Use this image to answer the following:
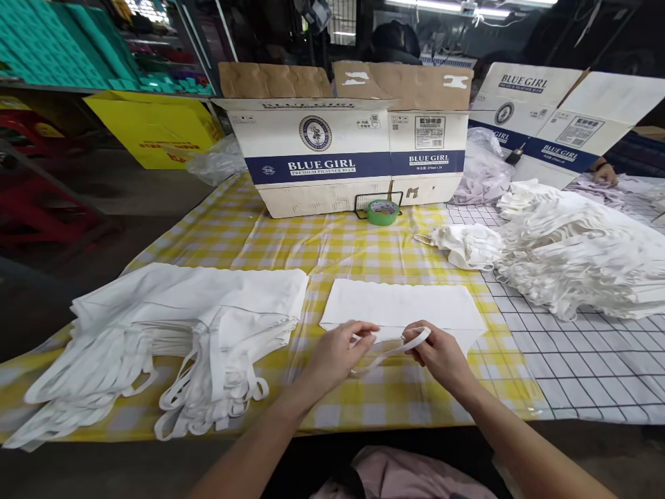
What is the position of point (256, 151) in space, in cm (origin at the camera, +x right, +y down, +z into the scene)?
(-17.2, -30.8, 55.1)

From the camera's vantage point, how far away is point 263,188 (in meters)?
0.608

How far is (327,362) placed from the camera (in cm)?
27.7

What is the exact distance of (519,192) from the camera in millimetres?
660

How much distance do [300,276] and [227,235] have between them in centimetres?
30.3

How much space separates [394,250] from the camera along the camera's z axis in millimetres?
568

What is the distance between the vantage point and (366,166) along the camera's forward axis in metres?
0.585

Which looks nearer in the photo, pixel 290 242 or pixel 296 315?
pixel 296 315

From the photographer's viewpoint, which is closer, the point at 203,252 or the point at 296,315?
the point at 296,315

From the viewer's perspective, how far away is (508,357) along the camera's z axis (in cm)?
34.9

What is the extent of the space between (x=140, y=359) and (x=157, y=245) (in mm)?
342

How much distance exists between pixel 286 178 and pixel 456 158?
0.498 meters

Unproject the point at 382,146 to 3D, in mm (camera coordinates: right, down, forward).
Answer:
(133, -364, 556)

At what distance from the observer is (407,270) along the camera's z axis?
1.682 feet

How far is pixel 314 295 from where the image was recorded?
0.482 meters

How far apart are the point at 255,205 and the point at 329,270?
16.73 inches

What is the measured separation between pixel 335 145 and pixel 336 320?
0.544 metres

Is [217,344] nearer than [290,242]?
Yes

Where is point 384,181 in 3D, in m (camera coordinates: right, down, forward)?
(0.151, -0.265, 0.613)

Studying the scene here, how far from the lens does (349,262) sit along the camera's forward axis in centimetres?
54.4

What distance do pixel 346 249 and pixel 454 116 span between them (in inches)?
22.24
